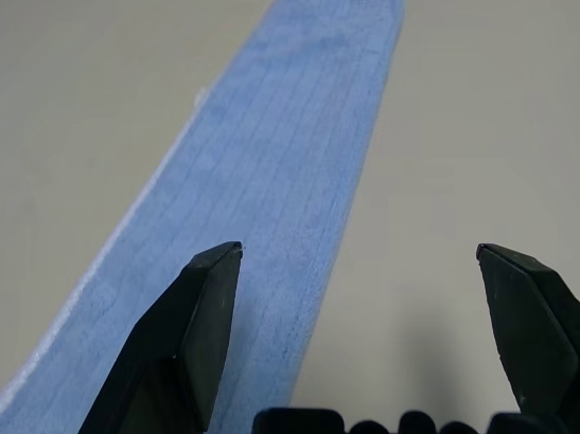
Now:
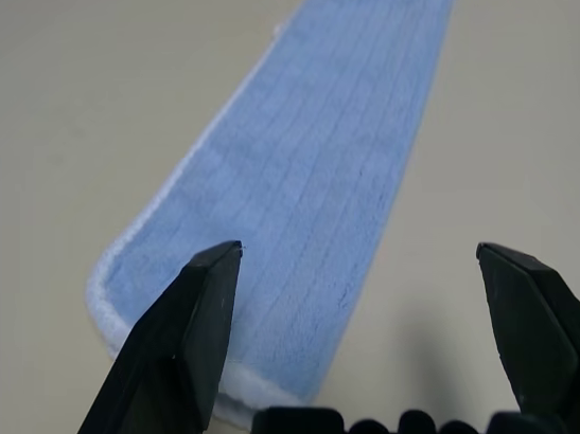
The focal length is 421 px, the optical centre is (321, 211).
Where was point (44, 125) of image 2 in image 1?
[17, 157]
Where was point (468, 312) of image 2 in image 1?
[425, 315]
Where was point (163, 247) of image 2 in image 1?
[133, 271]
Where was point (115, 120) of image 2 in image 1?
[85, 146]
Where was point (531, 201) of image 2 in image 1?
[488, 198]
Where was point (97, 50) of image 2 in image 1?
[66, 76]
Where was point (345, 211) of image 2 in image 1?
[305, 222]
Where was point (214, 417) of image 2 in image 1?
hidden
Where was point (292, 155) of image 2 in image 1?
[254, 169]
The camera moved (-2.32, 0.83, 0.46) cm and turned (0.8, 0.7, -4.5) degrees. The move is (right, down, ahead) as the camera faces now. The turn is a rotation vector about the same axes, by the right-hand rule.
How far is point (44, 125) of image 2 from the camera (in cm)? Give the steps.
Match in image 1: (17, 157)
Lens distortion: small
Without the rotation = (17, 157) rotated by (-0.8, -0.7, 4.5) degrees = (15, 138)
Shift in x = 15 − 44 = -29 px
Pixels from centre = 15 − 321 = -306 px
Depth = (focal length × move right − pixels from centre × move ahead) / shift = (421 × (-2.32) − (-306) × 0.46) / (-29) = (-976.72 − (-140.76)) / (-29) = -835.96 / (-29) = 28.8 cm
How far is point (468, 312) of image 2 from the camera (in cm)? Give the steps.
Match in image 1: (425, 315)
Lens distortion: small
Without the rotation = (425, 315) rotated by (-0.8, -0.7, 4.5) degrees = (411, 329)
Shift in x = 411 − 468 = -57 px
Pixels from centre = 411 − 321 = 90 px
Depth = (focal length × move right − pixels from centre × move ahead) / shift = (421 × (-2.32) − 90 × 0.46) / (-57) = (-976.72 − 41.4) / (-57) = -1018.12 / (-57) = 17.9 cm
